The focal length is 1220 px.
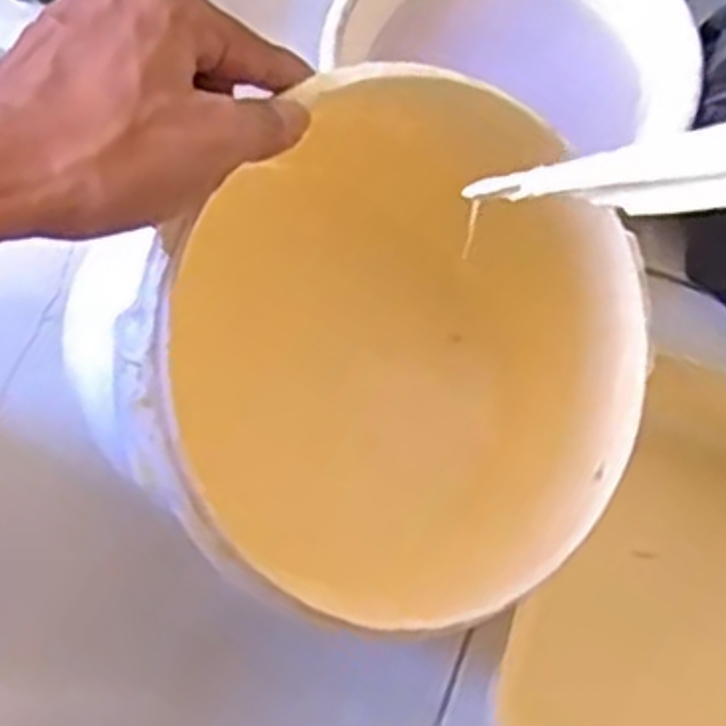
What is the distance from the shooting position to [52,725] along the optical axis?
2.078 ft

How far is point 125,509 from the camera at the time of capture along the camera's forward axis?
2.166 ft

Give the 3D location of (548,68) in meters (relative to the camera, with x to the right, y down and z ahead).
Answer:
(0.110, -0.175, 0.714)

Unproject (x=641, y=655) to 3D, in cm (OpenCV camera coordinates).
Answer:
(13.7, 14.2, 62.1)

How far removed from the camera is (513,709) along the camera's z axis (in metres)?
0.62

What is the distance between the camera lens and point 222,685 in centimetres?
62.9

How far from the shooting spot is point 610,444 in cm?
51.4

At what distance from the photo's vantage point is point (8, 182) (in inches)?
13.47

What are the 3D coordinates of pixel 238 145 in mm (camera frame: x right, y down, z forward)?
(-39, -68, 378)

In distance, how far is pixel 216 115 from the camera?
366mm

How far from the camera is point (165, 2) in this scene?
0.38 metres

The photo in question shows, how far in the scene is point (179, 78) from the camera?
0.36 m

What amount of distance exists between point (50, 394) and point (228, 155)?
0.34 m
